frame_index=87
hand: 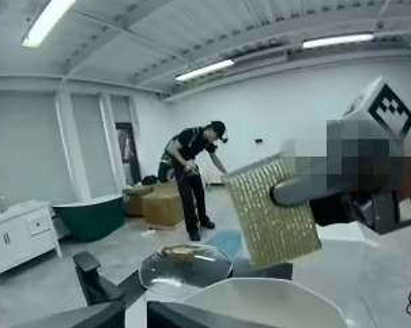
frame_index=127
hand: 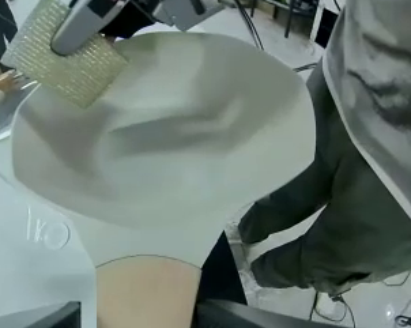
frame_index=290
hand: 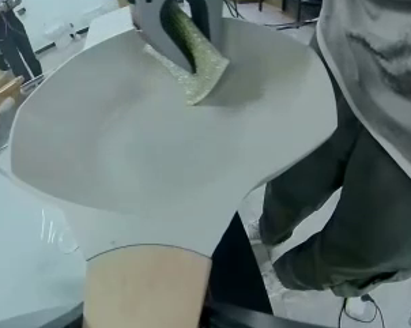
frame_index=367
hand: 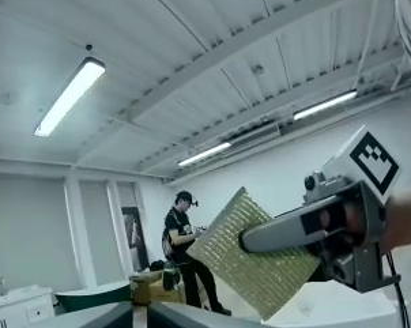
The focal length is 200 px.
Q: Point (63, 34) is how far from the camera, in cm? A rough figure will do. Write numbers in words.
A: One hundred thirty-five centimetres.
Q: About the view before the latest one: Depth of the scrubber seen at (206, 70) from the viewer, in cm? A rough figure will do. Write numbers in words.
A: Twenty-five centimetres.
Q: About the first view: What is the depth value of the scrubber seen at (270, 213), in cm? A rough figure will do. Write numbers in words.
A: Twenty-four centimetres.
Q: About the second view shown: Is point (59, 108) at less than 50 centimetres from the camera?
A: Yep.
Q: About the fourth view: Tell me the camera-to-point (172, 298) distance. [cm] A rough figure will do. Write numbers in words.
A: Two hundred fifty-nine centimetres.
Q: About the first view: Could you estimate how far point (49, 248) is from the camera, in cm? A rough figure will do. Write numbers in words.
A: Two hundred one centimetres.
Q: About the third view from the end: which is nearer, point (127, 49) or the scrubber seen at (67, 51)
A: The scrubber seen at (67, 51).
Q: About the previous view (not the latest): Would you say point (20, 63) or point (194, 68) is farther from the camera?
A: Point (20, 63).
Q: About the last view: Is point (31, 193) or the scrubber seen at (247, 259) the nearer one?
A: The scrubber seen at (247, 259).
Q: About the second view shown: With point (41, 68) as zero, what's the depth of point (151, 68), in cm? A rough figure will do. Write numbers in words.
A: Fourteen centimetres.
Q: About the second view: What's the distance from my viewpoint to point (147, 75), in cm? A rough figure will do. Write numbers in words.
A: Thirty-one centimetres.
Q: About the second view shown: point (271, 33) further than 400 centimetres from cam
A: Nope.
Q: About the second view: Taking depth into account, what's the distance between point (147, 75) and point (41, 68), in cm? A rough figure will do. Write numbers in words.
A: Seventeen centimetres.
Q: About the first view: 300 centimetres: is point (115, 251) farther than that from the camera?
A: Nope.
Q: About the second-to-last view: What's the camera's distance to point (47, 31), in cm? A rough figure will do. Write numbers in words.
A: Three hundred thirty-one centimetres.
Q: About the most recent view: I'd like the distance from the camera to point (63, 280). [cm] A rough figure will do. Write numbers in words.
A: Two hundred thirty-four centimetres.
